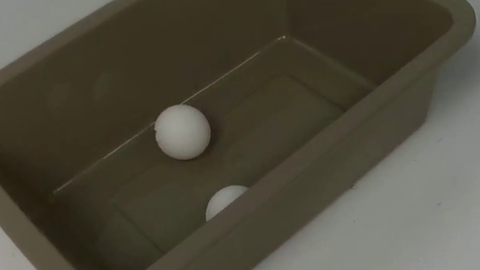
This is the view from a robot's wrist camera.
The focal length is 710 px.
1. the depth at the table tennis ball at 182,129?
0.517 metres
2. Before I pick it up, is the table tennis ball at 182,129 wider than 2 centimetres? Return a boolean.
True
